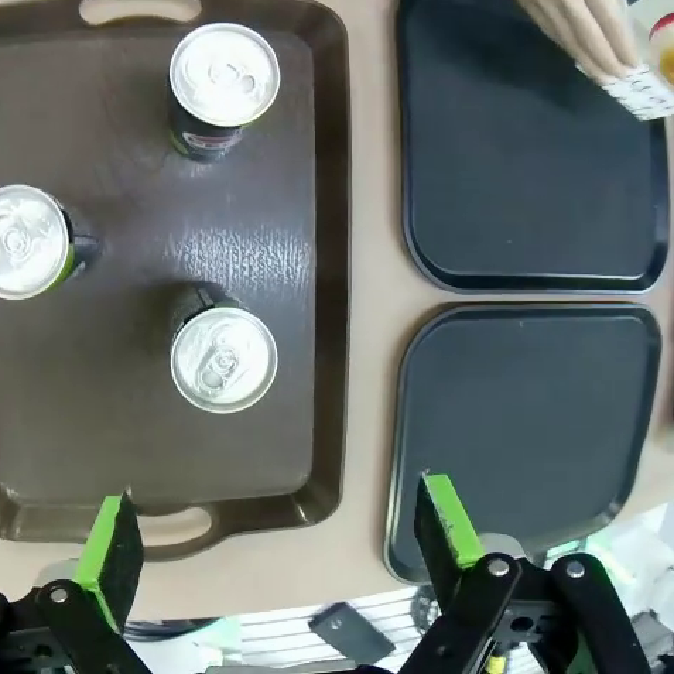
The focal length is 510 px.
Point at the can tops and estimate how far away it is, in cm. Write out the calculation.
Location: (222, 358)
Opposite edges: (170, 360), (277, 360)
Size in the image = 277 - 170 = 107 px
Physical size: about 5.2 cm
Depth = focal length * physical size / size in the image = 510 * 5.2 / 107 = 24.8 cm
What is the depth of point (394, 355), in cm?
39.4
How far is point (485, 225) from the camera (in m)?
0.379
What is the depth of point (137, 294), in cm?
34.2
